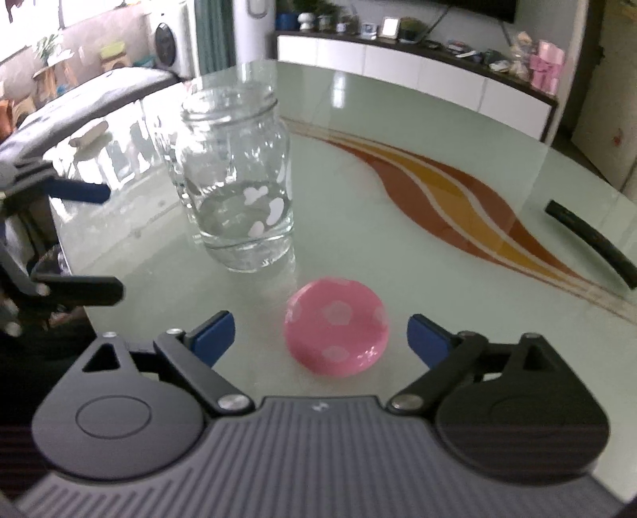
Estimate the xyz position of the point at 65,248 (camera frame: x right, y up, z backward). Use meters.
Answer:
(-0.382, 0.000, -0.326)

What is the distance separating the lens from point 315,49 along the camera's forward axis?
243.0cm

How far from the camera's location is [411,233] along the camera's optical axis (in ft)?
1.122

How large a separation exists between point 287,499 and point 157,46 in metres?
5.008

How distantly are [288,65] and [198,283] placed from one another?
0.903m

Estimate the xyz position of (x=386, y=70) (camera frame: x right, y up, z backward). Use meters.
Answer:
(0.590, 1.522, -2.158)

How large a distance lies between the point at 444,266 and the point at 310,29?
3399mm

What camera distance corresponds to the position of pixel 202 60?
9.201 feet

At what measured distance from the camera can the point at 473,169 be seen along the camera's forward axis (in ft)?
1.483

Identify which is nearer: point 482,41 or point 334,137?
point 334,137

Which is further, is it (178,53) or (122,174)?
(178,53)

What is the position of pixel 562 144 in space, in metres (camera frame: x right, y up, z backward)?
(2.887, 1.220, -2.426)

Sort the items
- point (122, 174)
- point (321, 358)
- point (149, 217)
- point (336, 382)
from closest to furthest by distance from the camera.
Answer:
point (321, 358) < point (336, 382) < point (149, 217) < point (122, 174)

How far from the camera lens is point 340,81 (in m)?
0.764

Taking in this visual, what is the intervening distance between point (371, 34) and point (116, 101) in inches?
99.81

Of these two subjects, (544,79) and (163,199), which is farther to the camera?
(544,79)

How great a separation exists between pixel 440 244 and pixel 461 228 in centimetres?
5.0

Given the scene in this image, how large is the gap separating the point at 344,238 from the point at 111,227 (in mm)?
336

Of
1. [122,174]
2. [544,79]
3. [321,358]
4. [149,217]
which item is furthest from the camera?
[544,79]

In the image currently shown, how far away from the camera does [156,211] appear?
1.231ft

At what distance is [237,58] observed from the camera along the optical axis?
298.3cm

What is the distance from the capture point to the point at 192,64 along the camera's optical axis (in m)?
3.163

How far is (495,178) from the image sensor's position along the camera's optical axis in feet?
1.448
